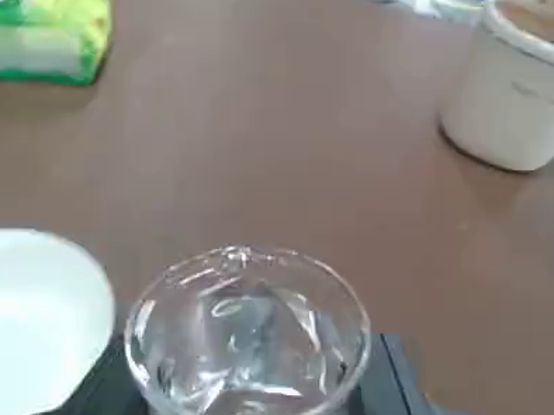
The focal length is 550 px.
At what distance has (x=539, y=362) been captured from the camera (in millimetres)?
379

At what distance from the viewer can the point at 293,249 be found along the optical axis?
1.339ft

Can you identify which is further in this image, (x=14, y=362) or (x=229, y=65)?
(x=229, y=65)

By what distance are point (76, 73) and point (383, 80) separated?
1.057ft

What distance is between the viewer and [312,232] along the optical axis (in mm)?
424

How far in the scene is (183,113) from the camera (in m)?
0.494

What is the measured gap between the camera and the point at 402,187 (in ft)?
1.583

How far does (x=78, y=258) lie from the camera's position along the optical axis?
31.5cm

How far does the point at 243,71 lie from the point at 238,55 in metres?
0.030

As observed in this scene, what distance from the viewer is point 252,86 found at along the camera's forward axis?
546mm

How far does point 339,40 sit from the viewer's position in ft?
2.130

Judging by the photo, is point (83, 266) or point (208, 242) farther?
point (208, 242)

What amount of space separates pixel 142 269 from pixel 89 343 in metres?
0.088

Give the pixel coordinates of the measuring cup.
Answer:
(246, 366)

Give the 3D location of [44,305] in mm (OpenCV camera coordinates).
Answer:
(-134, 56, 319)

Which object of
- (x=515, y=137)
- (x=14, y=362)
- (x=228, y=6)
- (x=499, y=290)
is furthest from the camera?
(x=228, y=6)

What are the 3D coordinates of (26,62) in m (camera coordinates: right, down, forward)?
(-0.219, -0.127, 0.472)
